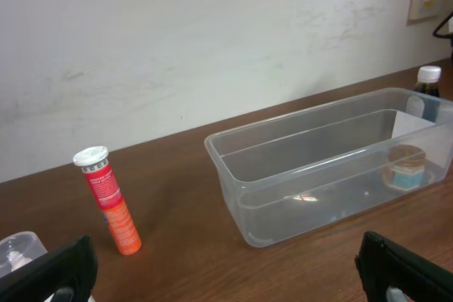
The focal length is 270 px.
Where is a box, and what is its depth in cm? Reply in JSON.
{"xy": [319, 184], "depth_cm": 29.3}
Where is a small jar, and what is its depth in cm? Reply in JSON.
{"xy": [405, 168], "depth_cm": 33.3}
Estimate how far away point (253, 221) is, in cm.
28.9
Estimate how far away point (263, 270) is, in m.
0.288
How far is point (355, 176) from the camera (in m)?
0.307
